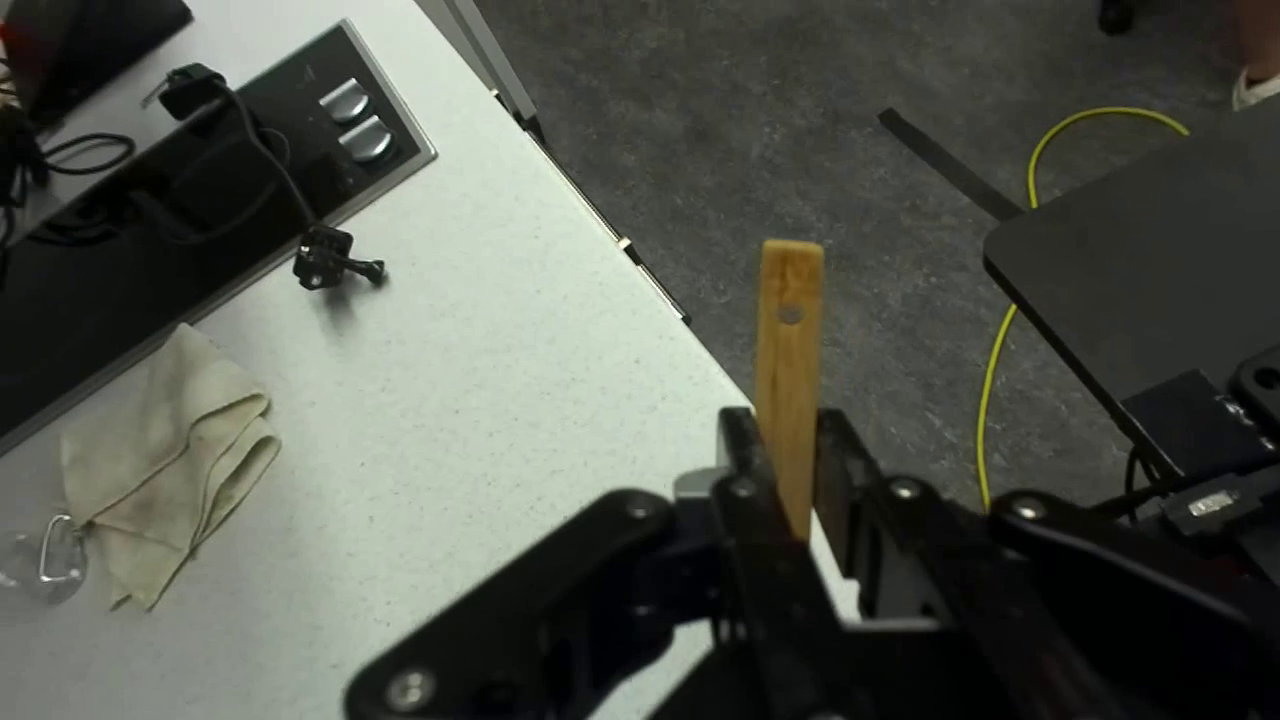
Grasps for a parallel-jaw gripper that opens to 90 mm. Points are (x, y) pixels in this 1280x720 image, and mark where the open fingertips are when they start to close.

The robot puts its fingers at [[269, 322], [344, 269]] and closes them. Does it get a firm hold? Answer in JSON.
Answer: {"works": false, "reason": "finger_hits_object"}

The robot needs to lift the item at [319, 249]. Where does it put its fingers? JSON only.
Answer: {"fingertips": [[300, 294], [376, 243]]}

